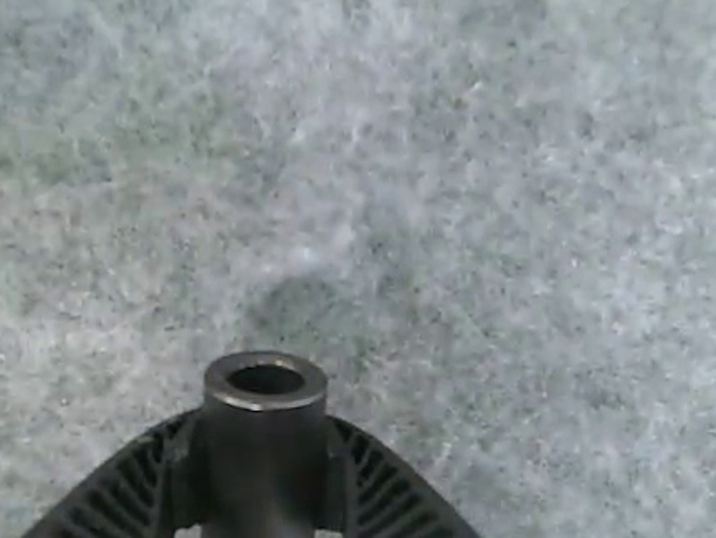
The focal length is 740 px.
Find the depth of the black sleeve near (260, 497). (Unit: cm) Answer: 11.1cm.
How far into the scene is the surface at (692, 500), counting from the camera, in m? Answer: 0.160m.
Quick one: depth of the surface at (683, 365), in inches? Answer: 6.4in.
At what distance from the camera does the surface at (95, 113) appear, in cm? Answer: 14.2cm.
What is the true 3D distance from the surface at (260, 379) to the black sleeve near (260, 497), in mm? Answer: 19mm.
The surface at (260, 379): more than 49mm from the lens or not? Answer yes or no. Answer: Yes.
